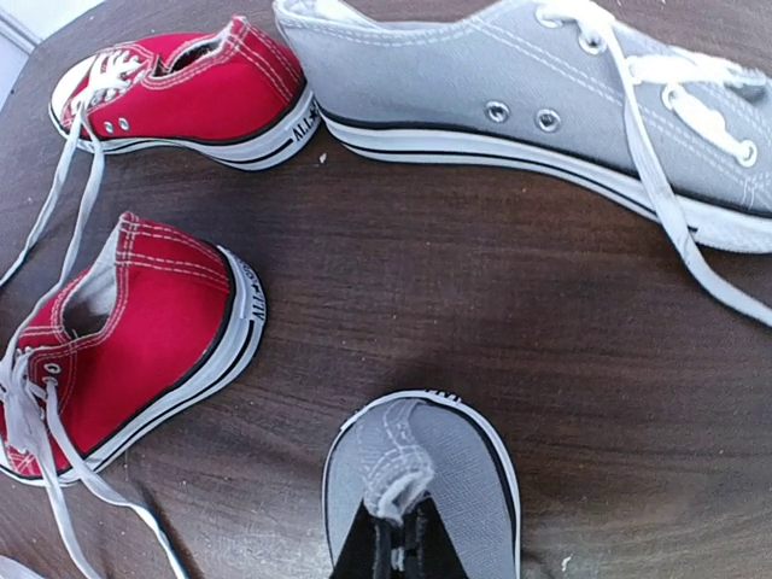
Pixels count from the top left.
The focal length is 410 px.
Would the claim 'the red sneaker @ <226, 95> sits to the left of the grey shoe @ <548, 87> from the camera's view' be accurate?
1) no 2) yes
2
If the red sneaker @ <226, 95> is dragged toward the grey shoe @ <548, 87>, which side of the red sneaker @ <226, 95> trails, left or right?
1) right 2) left
2
